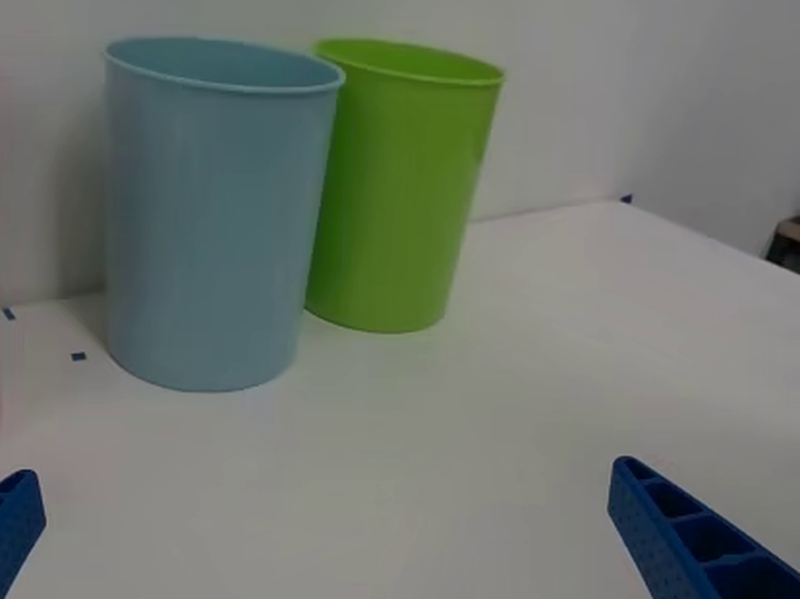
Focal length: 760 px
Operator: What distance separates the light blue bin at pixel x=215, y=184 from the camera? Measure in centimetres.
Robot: 47.9cm
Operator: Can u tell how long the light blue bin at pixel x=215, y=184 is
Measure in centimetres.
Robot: 26.5cm
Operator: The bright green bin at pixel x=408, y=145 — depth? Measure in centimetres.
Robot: 58.9cm
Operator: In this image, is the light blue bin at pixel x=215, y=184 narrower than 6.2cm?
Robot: nope
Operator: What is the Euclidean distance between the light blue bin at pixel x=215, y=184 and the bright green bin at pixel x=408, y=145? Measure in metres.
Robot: 0.178m
